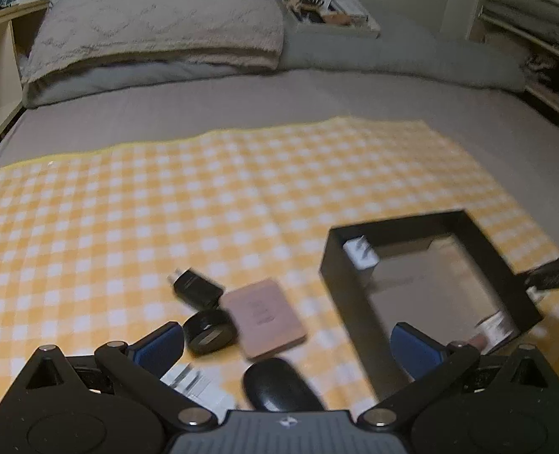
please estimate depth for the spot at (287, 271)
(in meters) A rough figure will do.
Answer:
0.35m
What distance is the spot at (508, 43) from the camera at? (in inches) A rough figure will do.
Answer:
45in
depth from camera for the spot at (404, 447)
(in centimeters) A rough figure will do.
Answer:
5cm
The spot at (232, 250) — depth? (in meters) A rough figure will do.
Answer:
0.37m
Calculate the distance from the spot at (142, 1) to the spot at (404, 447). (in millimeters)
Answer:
915mm
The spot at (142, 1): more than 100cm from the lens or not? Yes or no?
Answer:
No
